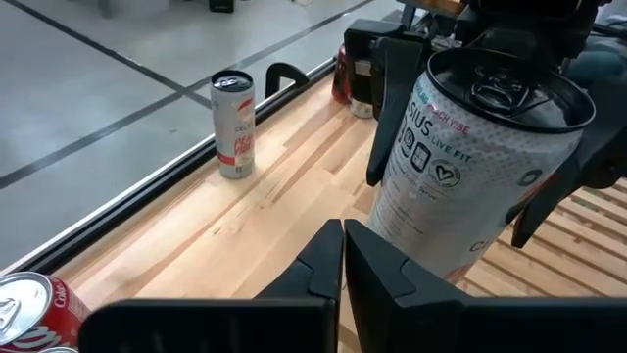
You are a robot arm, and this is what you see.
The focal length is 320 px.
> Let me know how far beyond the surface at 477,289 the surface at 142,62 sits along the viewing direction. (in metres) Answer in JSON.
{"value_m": 1.96}
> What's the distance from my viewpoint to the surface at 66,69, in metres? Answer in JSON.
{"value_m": 2.18}
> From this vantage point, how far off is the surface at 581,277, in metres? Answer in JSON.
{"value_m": 0.43}
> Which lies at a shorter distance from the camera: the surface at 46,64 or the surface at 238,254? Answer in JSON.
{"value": "surface at 238,254"}
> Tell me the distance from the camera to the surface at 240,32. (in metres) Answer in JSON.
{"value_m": 2.96}
